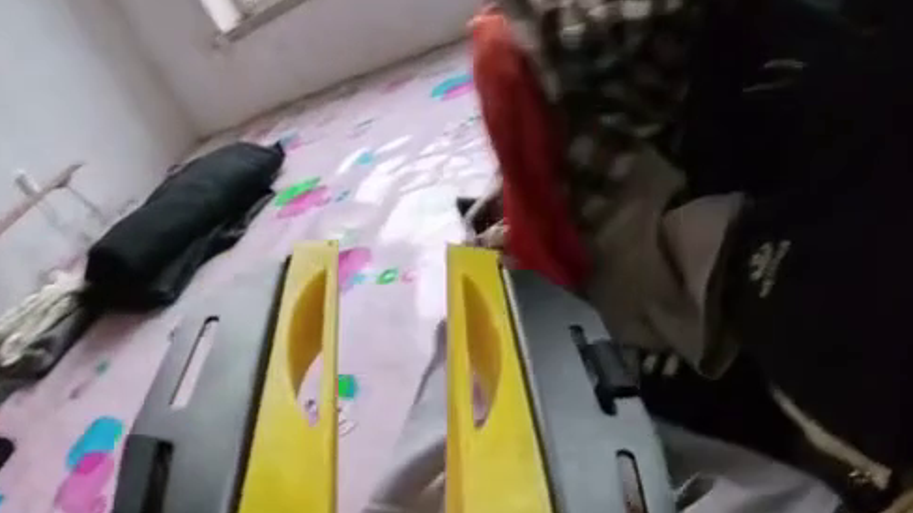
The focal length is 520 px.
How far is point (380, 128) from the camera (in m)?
1.29
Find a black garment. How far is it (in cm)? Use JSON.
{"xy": [199, 208], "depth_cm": 114.3}
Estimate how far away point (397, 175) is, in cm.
100.9
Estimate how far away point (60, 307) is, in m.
1.17
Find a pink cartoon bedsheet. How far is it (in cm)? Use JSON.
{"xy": [380, 165], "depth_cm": 109.1}
